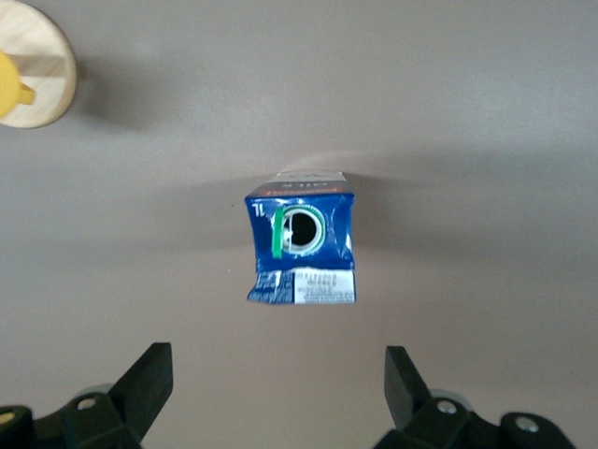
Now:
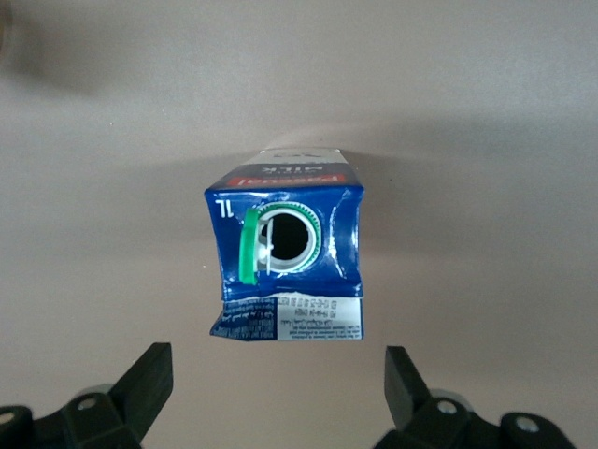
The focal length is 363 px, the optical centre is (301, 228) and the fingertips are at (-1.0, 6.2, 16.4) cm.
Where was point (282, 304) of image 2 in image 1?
[298, 277]
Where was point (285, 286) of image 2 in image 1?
[300, 263]
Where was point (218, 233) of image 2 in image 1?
[254, 227]
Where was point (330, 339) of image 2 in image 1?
[332, 302]
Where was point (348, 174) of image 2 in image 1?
[344, 187]
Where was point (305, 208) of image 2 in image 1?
[314, 209]
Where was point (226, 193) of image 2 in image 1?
[259, 199]
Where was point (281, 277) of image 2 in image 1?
[297, 257]
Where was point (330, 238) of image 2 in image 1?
[331, 230]
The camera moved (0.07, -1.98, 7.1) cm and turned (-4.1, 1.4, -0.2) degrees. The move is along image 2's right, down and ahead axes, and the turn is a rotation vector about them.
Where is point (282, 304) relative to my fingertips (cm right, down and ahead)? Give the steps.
In image 1: (298, 277)
Lens distortion: small
Corrected for the turn = (298, 277) rotated by (4.1, -1.4, 0.2) degrees = (289, 251)
Parallax in y = 251 - 304 = -53 px
Pixels from centre = 251 - 228 = 23 px
Depth = (focal length · move down - pixels from centre · move ahead) / parallax = (363 · (-1.98) - 23 · 7.1) / (-53) = (-718.74 - 163.3) / (-53) = -882.04 / (-53) = 16.6 cm
Right of the camera = (x - centre x) · depth / focal length = (282 - 301) · 16.6 / 363 = -0.9 cm
Down from the camera = (y - centre y) · depth / focal length = (304 - 228) · 16.6 / 363 = 3.5 cm
From the fingertips = (right, down, depth) - fingertips = (-0.9, 3.5, 16.6) - (-1.0, 6.2, 16.4) = (0.1, -2.7, 0.2) cm
Between the fingers? no
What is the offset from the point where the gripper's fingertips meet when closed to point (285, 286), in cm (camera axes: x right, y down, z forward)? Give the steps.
In image 1: (300, 263)
Lens distortion: small
Corrected for the turn = (300, 263) rotated by (4.1, -1.4, 0.2) degrees = (291, 237)
Parallax in y = 237 - 286 = -49 px
Pixels from centre = 237 - 228 = 9 px
Depth = (focal length · move down - pixels from centre · move ahead) / parallax = (363 · (-1.98) - 9 · 7.1) / (-49) = (-718.74 - 63.9) / (-49) = -782.64 / (-49) = 16.0 cm
Right of the camera = (x - centre x) · depth / focal length = (285 - 301) · 16.0 / 363 = -0.7 cm
Down from the camera = (y - centre y) · depth / focal length = (286 - 228) · 16.0 / 363 = 2.6 cm
From the fingertips = (right, down, depth) - fingertips = (-0.7, 2.6, 16.0) - (-1.0, 6.2, 16.4) = (0.3, -3.6, -0.4) cm
Between the fingers? no
